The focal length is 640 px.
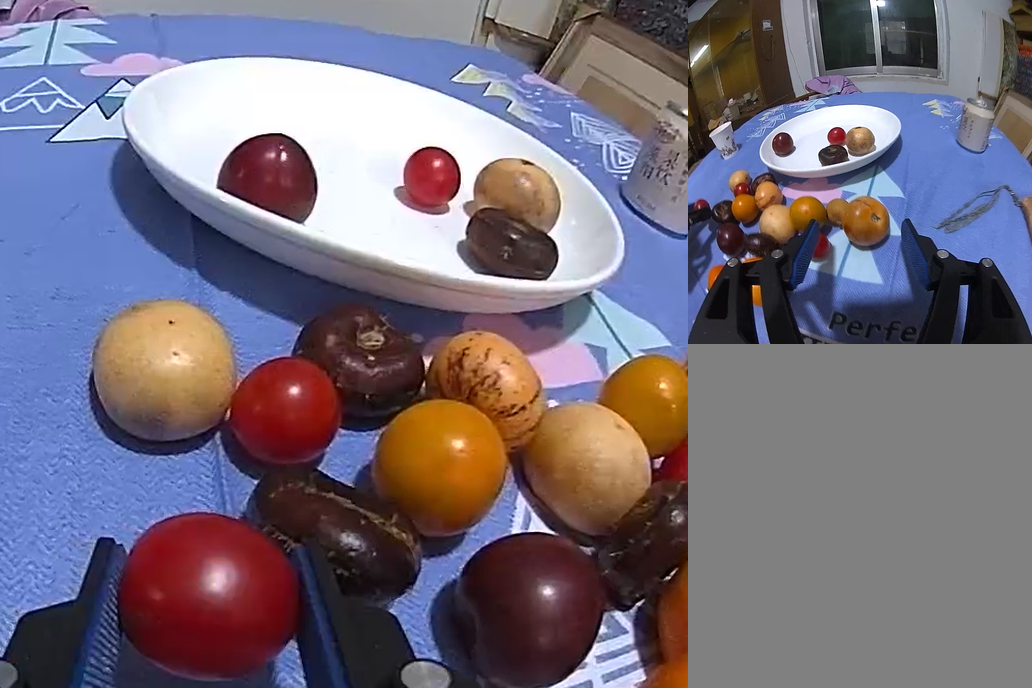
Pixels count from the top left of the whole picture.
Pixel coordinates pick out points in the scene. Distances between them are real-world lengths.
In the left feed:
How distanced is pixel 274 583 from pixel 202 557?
0.044 feet

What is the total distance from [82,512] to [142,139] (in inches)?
6.12

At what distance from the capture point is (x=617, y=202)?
453mm

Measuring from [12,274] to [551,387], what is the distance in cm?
21.3

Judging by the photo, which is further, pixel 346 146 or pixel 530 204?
pixel 346 146

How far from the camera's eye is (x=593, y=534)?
0.618ft

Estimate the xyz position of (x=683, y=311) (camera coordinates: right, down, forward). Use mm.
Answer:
(206, -23, 344)

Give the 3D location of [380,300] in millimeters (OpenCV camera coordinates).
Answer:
(15, -18, 255)

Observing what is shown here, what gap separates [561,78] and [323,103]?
4.456ft

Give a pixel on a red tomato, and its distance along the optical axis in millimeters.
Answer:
(209,595), 96 millimeters

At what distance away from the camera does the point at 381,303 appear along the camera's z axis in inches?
10.00

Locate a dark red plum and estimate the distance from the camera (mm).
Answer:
[269, 177], 237 mm

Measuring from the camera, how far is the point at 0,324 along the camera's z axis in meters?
0.19

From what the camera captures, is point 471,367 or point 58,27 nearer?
point 471,367

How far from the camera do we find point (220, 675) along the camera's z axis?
0.10m

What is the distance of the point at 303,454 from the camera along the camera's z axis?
17.2 cm

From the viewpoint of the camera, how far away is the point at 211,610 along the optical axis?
0.305ft

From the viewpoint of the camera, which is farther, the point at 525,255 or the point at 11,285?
the point at 525,255

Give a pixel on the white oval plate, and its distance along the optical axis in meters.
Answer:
(196, 120), 0.320 meters

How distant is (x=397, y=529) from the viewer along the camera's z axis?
0.469 ft
